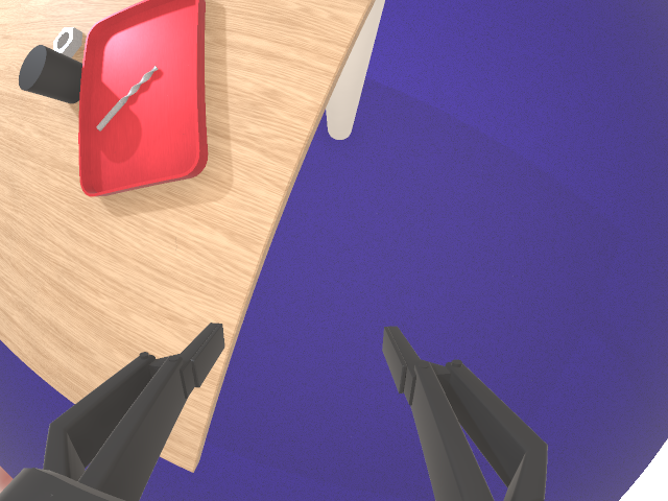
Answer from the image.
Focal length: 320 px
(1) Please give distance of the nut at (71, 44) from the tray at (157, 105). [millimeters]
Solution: Looks like 184 millimeters.
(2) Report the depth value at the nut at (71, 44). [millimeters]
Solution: Roughly 235 millimeters from the viewpoint.
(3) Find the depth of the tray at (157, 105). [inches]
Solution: The camera is 10.5 inches from the tray at (157, 105).
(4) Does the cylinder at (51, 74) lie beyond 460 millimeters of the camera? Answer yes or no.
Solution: No
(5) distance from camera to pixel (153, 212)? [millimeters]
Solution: Looks like 287 millimeters.
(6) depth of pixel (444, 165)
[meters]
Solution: Looks like 1.139 meters.
